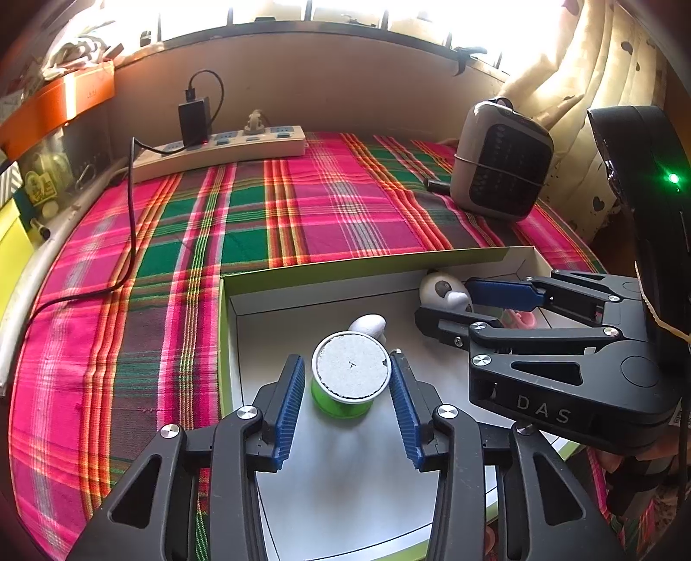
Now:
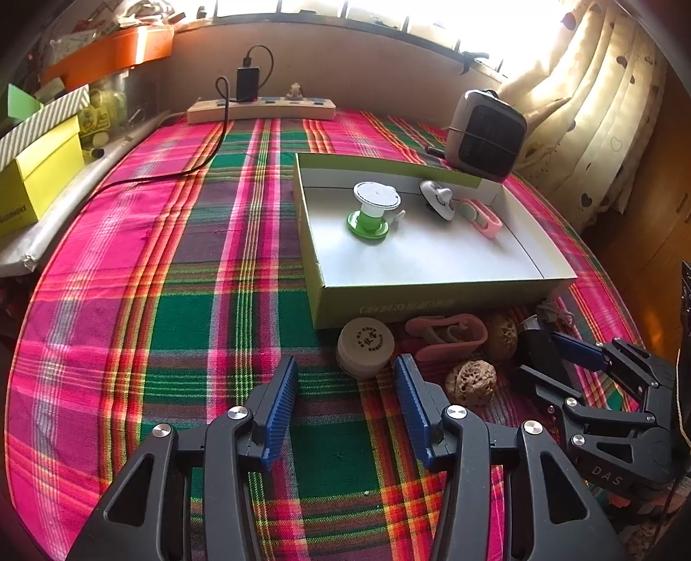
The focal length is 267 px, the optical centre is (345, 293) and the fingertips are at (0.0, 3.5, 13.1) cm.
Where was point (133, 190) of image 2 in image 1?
[63, 315]
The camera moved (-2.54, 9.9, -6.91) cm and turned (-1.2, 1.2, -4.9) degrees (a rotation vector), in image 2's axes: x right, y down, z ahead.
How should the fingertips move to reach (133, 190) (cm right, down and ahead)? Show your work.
Same point in image 1: (63, 315)
Lens distortion: too large to triangulate
Depth by eye: about 18.9 cm
Right of the camera: about -21.3 cm
Down from the camera: about -10.3 cm
Offset = (right, down, depth) - fingertips = (-21.3, -10.3, 18.9) - (0.0, 3.5, 13.1) = (-21.3, -13.8, 5.8) cm
Would closing now pinch that exact spot? no
